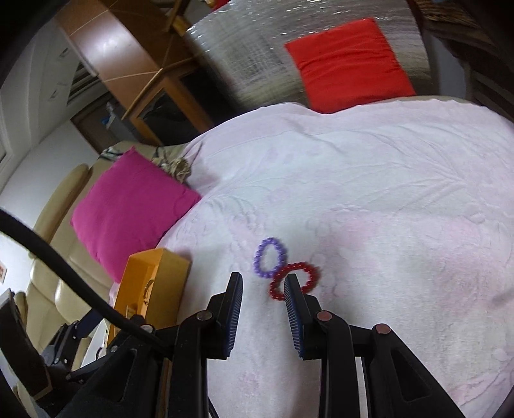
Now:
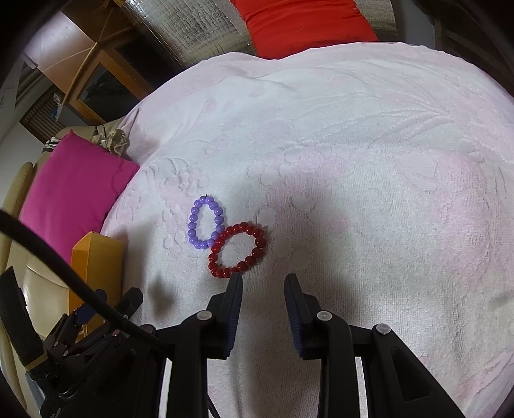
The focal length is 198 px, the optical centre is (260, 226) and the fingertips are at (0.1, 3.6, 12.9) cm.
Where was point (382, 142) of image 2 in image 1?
[405, 211]
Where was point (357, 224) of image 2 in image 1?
[380, 270]
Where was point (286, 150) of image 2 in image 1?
[337, 212]
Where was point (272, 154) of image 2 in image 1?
[326, 213]
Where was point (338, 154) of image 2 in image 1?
[373, 219]
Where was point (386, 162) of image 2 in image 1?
[405, 227]
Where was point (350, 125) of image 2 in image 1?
[384, 194]
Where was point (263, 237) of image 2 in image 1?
[315, 274]
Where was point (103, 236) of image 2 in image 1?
[173, 253]
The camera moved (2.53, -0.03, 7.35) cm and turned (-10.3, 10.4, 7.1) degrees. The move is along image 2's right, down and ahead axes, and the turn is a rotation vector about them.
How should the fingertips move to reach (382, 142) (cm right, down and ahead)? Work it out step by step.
Same point in image 1: (405, 211)
Lens distortion: too large to triangulate
Estimated depth ≈ 14.3 cm
Right of the camera ≈ 11.1 cm
Down from the camera ≈ -7.6 cm
Offset = (right, down, depth) − fingertips = (11.1, -7.6, 14.3) − (0.1, 3.6, 12.9) = (11.0, -11.2, 1.4) cm
Would closing now pinch that exact spot? no
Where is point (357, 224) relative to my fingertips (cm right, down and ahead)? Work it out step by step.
Same point in image 1: (380, 270)
Lens distortion: too large to triangulate
Estimated depth ≈ 13.7 cm
Right of the camera ≈ 7.4 cm
Down from the camera ≈ -0.2 cm
Offset = (right, down, depth) − fingertips = (7.4, -0.2, 13.7) − (0.1, 3.6, 12.9) = (7.3, -3.8, 0.8) cm
Would closing now pinch that exact spot? no
